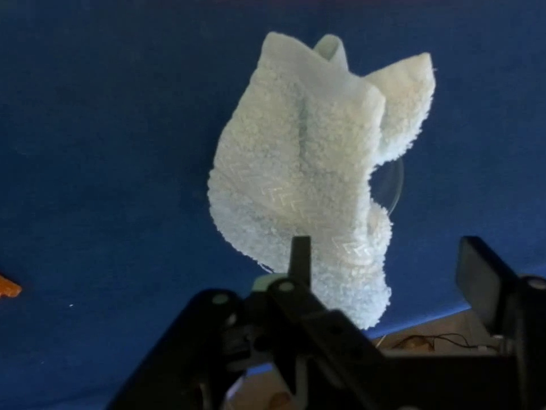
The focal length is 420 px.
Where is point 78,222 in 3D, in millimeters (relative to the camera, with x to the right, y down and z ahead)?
(-147, 13, 332)

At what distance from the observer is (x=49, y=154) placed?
31.6cm

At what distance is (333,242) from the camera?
0.594ft

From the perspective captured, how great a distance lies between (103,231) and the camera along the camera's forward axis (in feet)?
1.10

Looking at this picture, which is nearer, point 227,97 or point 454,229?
point 227,97

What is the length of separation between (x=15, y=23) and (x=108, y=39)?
58 millimetres

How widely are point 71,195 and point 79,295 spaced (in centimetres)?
8.5

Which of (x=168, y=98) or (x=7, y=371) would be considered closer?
(x=168, y=98)

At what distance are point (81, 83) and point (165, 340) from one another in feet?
0.83

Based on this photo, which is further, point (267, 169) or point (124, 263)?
point (124, 263)

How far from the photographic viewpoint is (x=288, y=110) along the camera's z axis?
0.18m

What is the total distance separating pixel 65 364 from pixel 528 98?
0.43 meters

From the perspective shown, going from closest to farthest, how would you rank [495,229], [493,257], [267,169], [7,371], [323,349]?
[323,349] < [493,257] < [267,169] < [495,229] < [7,371]

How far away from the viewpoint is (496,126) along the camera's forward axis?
29.9 cm

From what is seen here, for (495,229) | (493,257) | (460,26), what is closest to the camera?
(493,257)

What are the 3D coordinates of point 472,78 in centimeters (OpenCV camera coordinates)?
(14.3, -9.1, 28.9)

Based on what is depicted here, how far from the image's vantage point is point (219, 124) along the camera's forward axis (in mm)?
306

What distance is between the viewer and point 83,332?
14.28 inches

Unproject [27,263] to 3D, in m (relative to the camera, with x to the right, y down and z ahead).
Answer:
(-0.190, 0.046, 0.344)

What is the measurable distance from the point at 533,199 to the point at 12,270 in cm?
41.4

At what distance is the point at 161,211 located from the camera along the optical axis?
32.9 centimetres

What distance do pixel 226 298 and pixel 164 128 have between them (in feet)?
0.71

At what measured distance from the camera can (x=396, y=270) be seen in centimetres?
34.0
